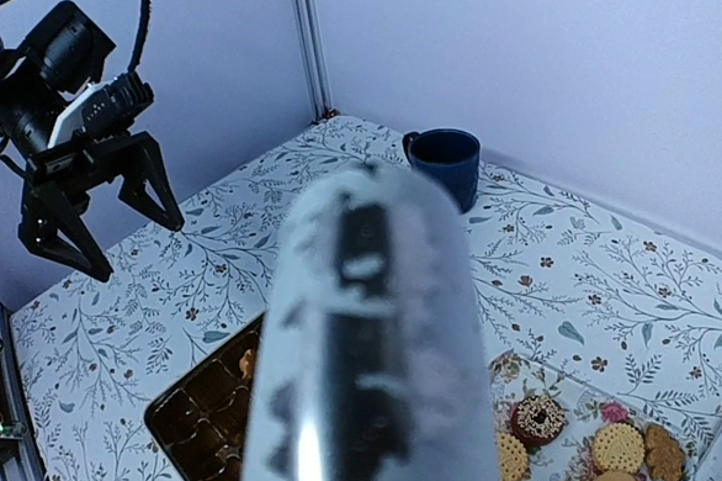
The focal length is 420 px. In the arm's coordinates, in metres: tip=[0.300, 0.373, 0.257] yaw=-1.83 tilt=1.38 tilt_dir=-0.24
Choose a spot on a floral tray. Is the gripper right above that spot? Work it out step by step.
Floral tray: at (561, 461)
Going straight down, the gripper lands: below the image
Error right in the image ≈ 0.121 m
Error up in the image ≈ 0.051 m
Image right, in the arm's axes = (cos(yaw), sin(yaw)) = (cos(-1.83), sin(-1.83)) = (-0.256, -0.967)
Image up, in the arm's axes = (-sin(yaw), cos(yaw)) = (0.967, -0.256)
Move = error right × image right + error up × image up = 0.121 × (-0.256, -0.967) + 0.051 × (0.967, -0.256) = (0.018, -0.130) m
Target = tip + move = (0.300, 0.373) + (0.018, -0.130) = (0.318, 0.243) m
Length of the move = √(0.018² + (-0.130)²) = 0.131 m
Lined up (within 0.02 m)? 0.131 ≥ 0.02, so no
